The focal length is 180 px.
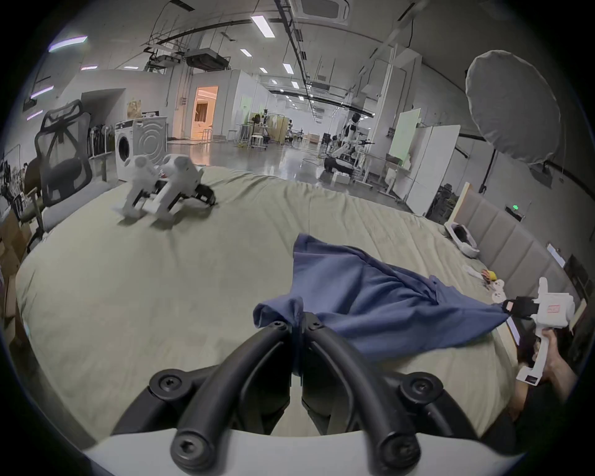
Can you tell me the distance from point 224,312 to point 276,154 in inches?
208.27

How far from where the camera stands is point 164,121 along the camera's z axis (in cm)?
153.4

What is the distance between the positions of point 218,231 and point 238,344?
283mm

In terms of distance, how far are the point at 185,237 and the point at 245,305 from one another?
0.755 ft

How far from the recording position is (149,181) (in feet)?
1.32

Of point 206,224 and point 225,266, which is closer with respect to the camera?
point 225,266

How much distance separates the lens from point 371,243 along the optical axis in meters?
0.52

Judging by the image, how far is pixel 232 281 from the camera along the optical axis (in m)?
0.30

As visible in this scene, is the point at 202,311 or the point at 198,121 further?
the point at 198,121

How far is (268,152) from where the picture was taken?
4881 mm

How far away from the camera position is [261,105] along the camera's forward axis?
5806mm

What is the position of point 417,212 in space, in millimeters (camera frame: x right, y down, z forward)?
(2127, -472, 2642)

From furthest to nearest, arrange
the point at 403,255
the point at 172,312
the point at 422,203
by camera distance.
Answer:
the point at 422,203 > the point at 403,255 > the point at 172,312

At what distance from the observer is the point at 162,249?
310 millimetres

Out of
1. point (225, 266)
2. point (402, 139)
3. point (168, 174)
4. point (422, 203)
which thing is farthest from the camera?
point (402, 139)

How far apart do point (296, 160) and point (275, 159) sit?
679 millimetres

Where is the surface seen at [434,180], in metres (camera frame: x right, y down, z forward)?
(2.238, -0.953, 2.194)

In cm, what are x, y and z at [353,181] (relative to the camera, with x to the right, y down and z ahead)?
(123.9, -128.2, 366.3)

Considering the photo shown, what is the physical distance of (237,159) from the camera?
139.19 inches

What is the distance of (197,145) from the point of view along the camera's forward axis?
14.972 feet

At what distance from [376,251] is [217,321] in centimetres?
44.6

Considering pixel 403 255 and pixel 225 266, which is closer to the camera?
pixel 225 266

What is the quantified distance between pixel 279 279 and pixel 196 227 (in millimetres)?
259
